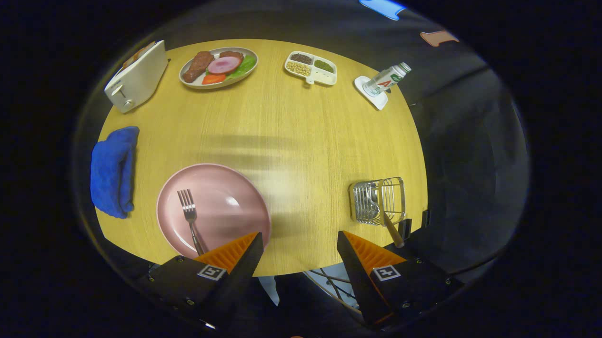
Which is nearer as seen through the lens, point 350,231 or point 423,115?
point 350,231

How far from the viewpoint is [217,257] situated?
0.084 meters

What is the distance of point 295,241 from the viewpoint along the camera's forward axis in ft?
0.916

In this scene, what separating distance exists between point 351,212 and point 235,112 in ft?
1.193

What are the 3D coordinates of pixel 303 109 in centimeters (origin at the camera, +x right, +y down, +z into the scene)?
(0.6, -16.6, 35.1)

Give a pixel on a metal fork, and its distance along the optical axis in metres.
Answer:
[190, 216], 0.212 metres

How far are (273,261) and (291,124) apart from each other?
1.093 feet

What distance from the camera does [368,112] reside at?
433 mm

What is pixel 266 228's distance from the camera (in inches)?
9.38

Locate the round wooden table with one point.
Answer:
[290, 130]

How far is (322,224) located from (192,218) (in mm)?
255

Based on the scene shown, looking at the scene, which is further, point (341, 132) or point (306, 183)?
point (341, 132)

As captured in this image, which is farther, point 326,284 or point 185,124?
point 326,284

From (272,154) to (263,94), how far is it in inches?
6.90

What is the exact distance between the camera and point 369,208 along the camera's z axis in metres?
0.294

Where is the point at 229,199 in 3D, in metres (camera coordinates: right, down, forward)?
(-0.123, 0.059, 0.245)

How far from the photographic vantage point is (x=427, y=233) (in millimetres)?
727

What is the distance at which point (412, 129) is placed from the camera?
53.2 cm

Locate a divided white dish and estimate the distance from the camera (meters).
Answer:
(311, 68), 0.381 meters

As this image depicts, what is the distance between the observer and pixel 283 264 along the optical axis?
0.259m

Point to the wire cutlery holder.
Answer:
[378,200]

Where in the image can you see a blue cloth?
(114, 171)

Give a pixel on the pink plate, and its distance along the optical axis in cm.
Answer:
(233, 188), 24.8 cm
